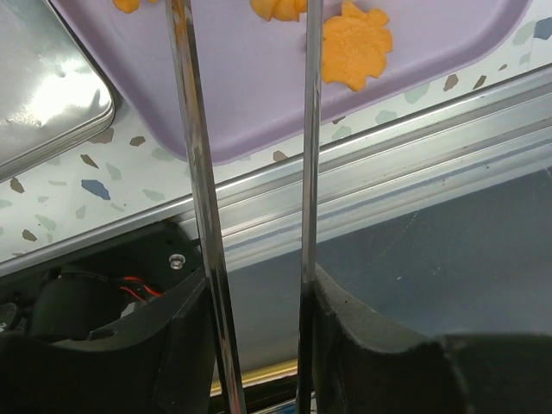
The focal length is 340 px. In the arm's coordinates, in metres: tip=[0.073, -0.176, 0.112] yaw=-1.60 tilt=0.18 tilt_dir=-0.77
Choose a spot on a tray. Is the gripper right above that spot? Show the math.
Tray: at (252, 58)
Spot straight below the gripper: (250, 157)
Gap right in the picture ≈ 0.003 m
Gap up in the picture ≈ 0.058 m
Picture right, in the arm's axes = (cos(yaw), sin(yaw)) = (cos(-1.60), sin(-1.60)) = (-0.029, -1.000)
Picture up, in the arm's axes = (-sin(yaw), cos(yaw)) = (1.000, -0.029)
Move = gap right × picture right + gap up × picture up = 0.003 × (-0.029, -1.000) + 0.058 × (1.000, -0.029) = (0.058, -0.005) m
Target = tip + move = (0.073, -0.176) + (0.058, -0.005) = (0.131, -0.181) m
Length of the move = √(0.058² + (-0.005)²) = 0.058 m
Lined up (within 0.02 m)? 0.058 ≥ 0.02, so no
